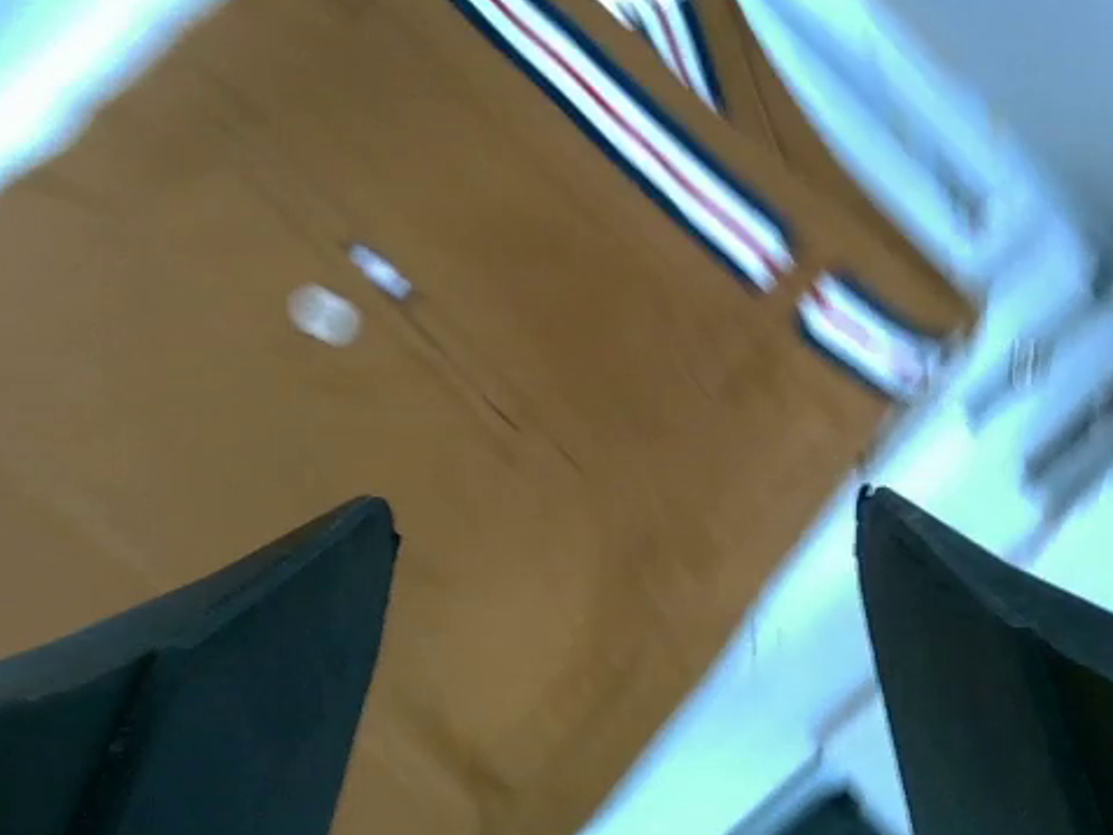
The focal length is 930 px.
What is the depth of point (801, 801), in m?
0.30
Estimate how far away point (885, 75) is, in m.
0.29
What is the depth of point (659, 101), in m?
0.29
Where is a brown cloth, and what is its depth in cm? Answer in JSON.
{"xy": [600, 430], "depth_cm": 29.6}
